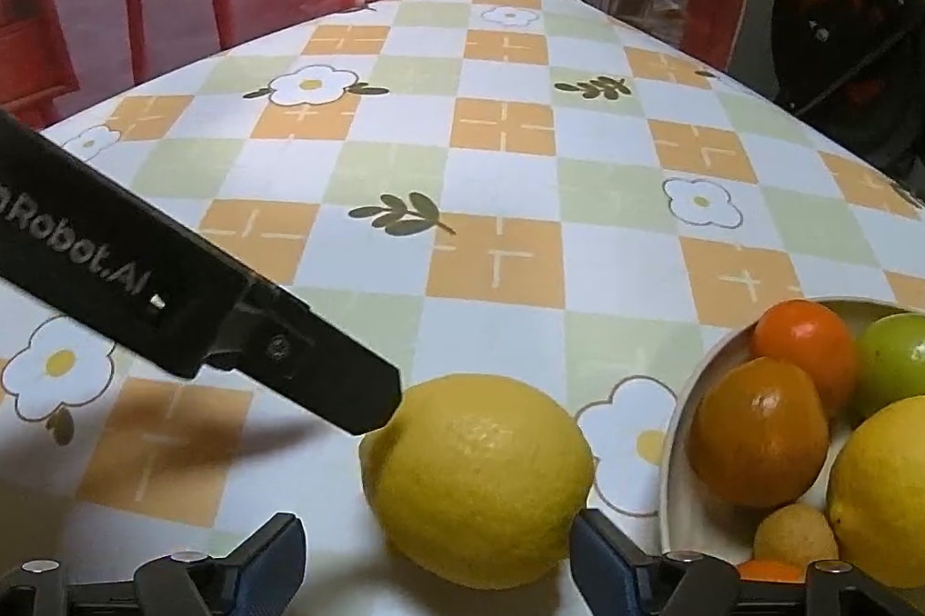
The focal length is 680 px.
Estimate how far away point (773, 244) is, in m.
0.290
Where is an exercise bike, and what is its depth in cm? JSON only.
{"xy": [888, 53], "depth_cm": 85.5}
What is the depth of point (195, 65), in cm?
41.9
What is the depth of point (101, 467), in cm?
21.8
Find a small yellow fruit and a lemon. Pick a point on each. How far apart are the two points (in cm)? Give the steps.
Small yellow fruit: at (792, 536), depth ~ 16.8 cm
Lemon: at (478, 475), depth ~ 15.7 cm
Offset in the image plane ~ 9.3 cm
Depth offset = 16.8 - 15.7 = 1.1 cm
Total distance = sqrt(offset in the image plane**2 + depth offset**2) = sqrt(9.3**2 + 1.1**2) = 9.4 cm
